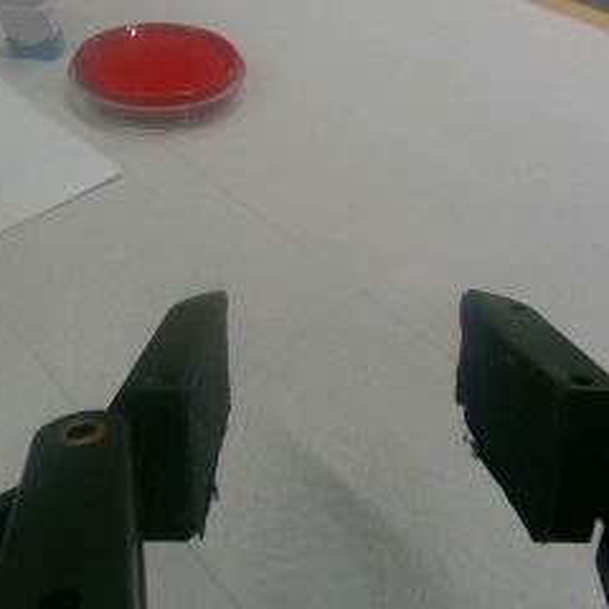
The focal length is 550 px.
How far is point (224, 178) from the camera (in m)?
0.221
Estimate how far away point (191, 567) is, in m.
0.124
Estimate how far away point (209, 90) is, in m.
0.238
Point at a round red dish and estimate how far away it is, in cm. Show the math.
Pixel: (156, 72)
Opposite edges: (72, 73), (242, 73)
Apparent size = 242 - 72 = 170 px
Real size ≈ 7.4 cm
Depth = focal length × real size / apparent size = 550 × 7.4 / 170 = 23.9 cm
